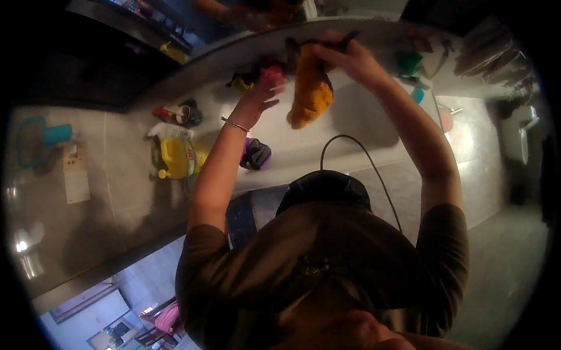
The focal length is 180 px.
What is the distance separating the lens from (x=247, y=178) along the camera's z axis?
69.4cm

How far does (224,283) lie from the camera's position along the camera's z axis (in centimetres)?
19.2

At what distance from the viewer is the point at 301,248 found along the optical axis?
250 millimetres

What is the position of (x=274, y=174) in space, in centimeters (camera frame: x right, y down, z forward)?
(-2.1, -2.6, 68.5)

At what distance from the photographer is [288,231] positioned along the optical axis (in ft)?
0.909

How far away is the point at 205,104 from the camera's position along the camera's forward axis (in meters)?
0.697

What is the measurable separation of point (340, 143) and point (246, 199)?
1.023 m

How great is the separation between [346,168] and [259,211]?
1.011 meters

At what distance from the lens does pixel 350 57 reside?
197 mm

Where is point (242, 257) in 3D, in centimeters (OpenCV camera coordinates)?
(-5.3, 10.9, 23.5)

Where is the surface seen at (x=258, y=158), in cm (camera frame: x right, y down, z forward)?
(-8.3, -8.6, 69.6)

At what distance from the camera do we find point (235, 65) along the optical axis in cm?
55.1

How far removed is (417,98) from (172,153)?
941 millimetres

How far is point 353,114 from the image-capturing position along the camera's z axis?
2.233 feet

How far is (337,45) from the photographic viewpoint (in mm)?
192
